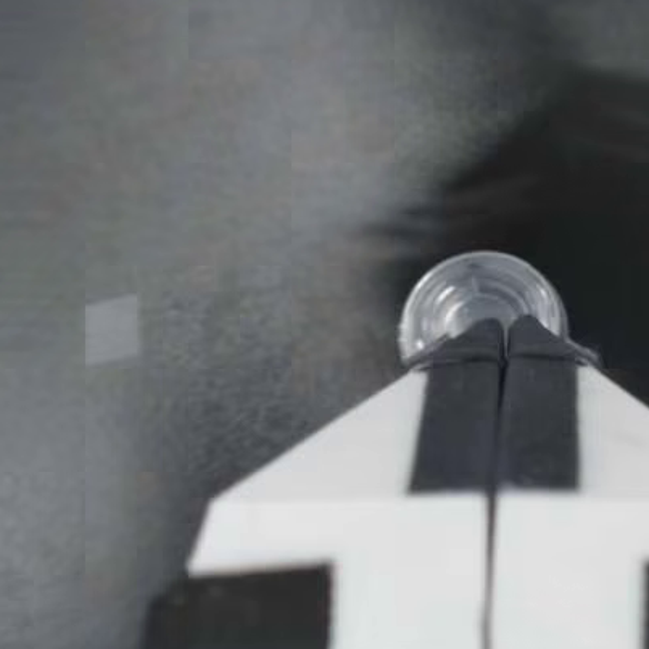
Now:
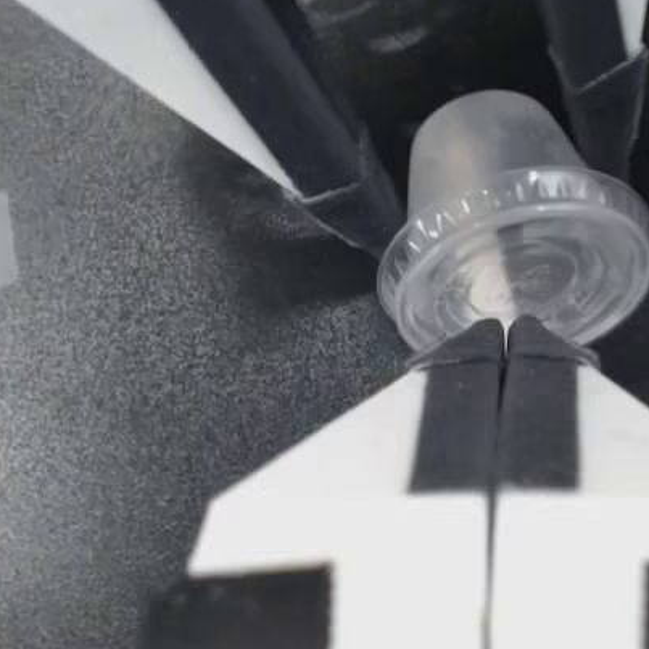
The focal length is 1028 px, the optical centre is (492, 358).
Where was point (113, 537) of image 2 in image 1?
[187, 528]
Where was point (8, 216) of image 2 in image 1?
[135, 312]
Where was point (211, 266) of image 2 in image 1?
[276, 357]
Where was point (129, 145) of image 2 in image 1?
[229, 275]
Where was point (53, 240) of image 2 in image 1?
[169, 330]
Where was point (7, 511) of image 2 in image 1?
[113, 506]
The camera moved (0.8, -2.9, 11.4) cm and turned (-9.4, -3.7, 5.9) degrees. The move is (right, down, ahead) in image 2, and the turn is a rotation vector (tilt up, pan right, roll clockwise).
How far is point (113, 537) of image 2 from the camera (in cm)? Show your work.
Same point in image 1: (187, 528)
Lens distortion: small
Corrected for the turn = (187, 528) rotated by (9.4, 3.7, -5.9) degrees = (272, 383)
Parallax in x = 272 - 113 = 159 px
Pixels from centre = 272 - 492 = -220 px
Depth = (focal length · move right - pixels from centre · move ahead) / parallax = (1028 · 0.8 - (-220) · 11.4) / 159 = (822.4 - (-2508)) / 159 = 3330.4 / 159 = 20.9 cm
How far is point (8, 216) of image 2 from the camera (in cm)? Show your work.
Same point in image 1: (135, 312)
Lens distortion: small
Corrected for the turn = (135, 312) rotated by (9.4, 3.7, -5.9) degrees = (191, 177)
Parallax in x = 191 - 8 = 183 px
Pixels from centre = 191 - 492 = -301 px
Depth = (focal length · move right - pixels from centre · move ahead) / parallax = (1028 · 0.8 - (-301) · 11.4) / 183 = (822.4 - (-3431.4)) / 183 = 4253.8 / 183 = 23.2 cm
